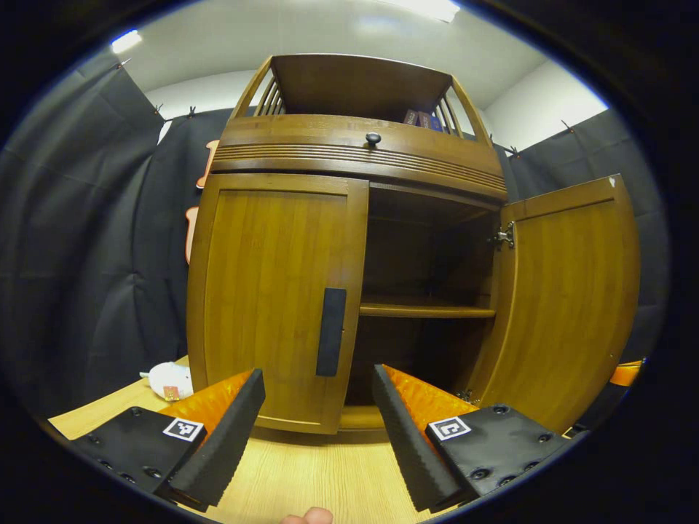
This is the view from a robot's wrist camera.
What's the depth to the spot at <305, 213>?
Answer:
13.3 in.
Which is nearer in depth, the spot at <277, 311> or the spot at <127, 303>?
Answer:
The spot at <277, 311>.
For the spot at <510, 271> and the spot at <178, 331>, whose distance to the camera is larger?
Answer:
The spot at <178, 331>.
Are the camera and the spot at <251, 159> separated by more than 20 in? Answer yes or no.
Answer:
No.
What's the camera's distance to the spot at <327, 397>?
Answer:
13.2 in.
